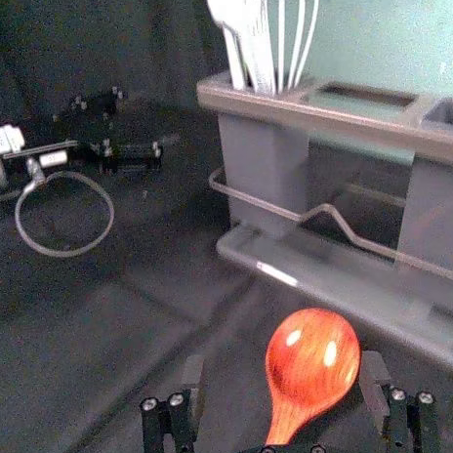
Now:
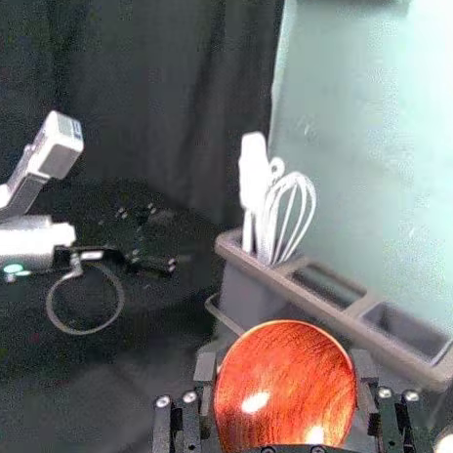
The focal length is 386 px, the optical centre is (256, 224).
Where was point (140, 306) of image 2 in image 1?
[138, 212]
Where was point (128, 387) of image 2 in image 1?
[141, 298]
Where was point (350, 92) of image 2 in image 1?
out of view
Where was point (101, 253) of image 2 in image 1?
[64, 154]
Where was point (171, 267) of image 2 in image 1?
[156, 152]
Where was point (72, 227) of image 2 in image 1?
[18, 129]
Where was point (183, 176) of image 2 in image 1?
[160, 73]
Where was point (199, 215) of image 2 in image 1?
[188, 109]
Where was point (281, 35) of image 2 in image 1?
out of view
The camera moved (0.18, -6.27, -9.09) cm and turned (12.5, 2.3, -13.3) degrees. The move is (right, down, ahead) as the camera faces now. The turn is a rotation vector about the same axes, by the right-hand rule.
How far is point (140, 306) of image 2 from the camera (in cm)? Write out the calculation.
Match in image 1: (138, 212)
Lens distortion: small
Corrected for the turn = (138, 212) rotated by (-12.5, -2.3, 13.3) degrees = (116, 267)
Shift in y = 267 - 306 = -39 px
Pixels from centre = 267 - 224 = 43 px
Depth = (focal length * move down - pixels from centre * move ahead) / shift = (386 * (-6.27) - 43 * (-9.09)) / (-39) = (-2420.22 - (-390.87)) / (-39) = -2029.35 / (-39) = 52.0 cm
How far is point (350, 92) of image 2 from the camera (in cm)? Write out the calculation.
Match in image 1: out of view, so can't triangulate
Estimated depth ~ 83.4 cm
